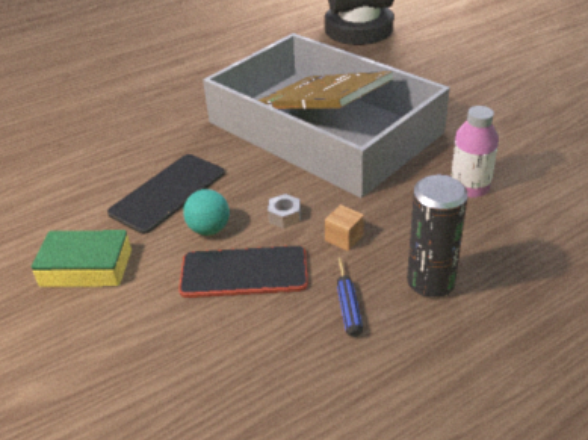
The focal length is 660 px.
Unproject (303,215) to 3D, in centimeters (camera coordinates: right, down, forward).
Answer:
(1.1, -0.6, 84.7)

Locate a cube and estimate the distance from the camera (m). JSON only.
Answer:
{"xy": [343, 227], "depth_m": 0.775}

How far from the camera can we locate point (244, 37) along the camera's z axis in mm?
1257

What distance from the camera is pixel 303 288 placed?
74.3cm

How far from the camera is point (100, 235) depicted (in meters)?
0.785

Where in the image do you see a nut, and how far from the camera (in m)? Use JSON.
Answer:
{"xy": [284, 210], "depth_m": 0.854}

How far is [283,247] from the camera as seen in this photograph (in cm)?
79.1

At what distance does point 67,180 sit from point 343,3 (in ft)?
1.893

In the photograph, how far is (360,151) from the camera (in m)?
0.822

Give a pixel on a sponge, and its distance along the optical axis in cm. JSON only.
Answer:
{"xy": [82, 257], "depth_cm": 75.7}

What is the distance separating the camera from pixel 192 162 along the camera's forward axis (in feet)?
3.060

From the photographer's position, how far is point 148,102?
1.084m

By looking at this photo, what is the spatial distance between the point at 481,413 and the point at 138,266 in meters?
0.413

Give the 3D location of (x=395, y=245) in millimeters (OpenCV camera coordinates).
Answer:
(121, 30, 796)

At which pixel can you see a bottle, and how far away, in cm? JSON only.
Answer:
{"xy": [476, 151], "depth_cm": 81.3}

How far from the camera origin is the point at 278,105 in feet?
3.144
